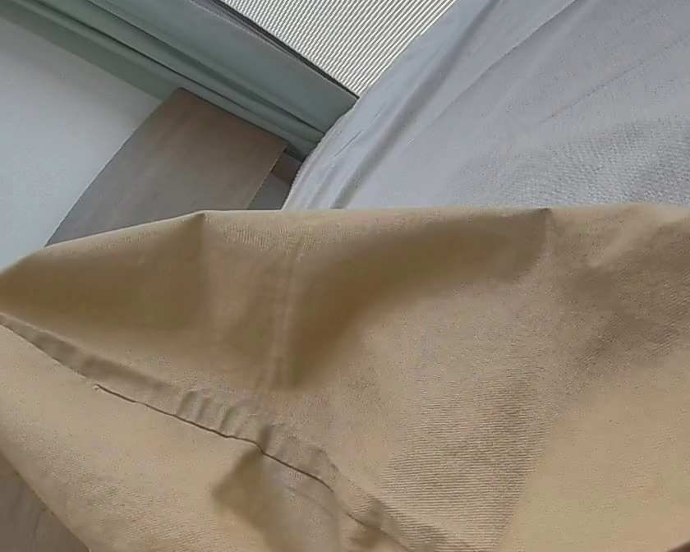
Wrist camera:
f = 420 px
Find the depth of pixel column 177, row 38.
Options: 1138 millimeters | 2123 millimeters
1138 millimeters
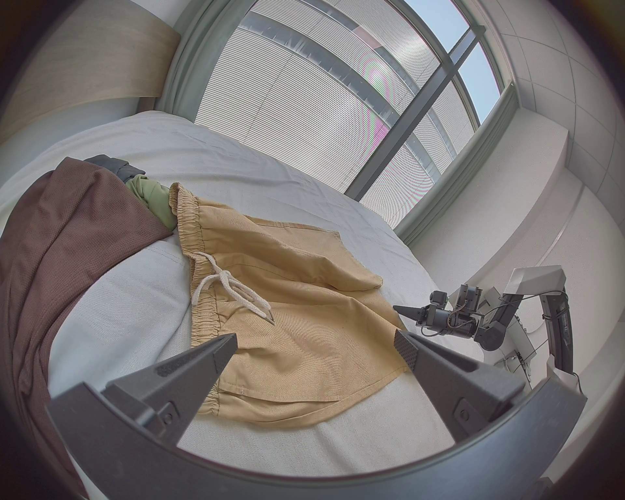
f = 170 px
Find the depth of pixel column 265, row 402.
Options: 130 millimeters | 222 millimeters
130 millimeters
